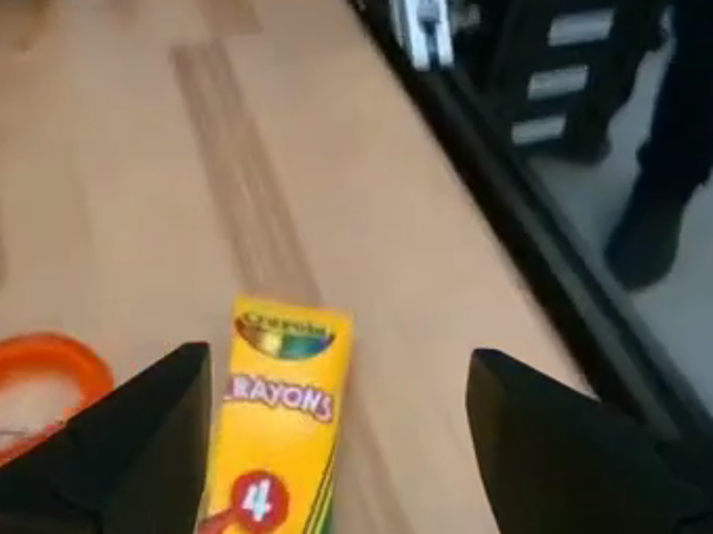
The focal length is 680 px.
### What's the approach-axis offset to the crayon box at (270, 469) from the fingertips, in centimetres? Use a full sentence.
The approach-axis offset between the TCP and the crayon box at (270, 469) is 4.5 centimetres.

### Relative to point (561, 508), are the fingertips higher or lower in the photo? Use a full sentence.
In the photo, the fingertips appear higher than point (561, 508).

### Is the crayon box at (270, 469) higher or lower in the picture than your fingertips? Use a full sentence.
In the picture, the crayon box at (270, 469) appears lower than the fingertips.

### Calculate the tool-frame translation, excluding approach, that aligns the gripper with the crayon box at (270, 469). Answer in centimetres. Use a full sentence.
To center the crayon box at (270, 469) on the tool axis, the gripper moves 1.0 centimetres left and 5.3 centimetres down.

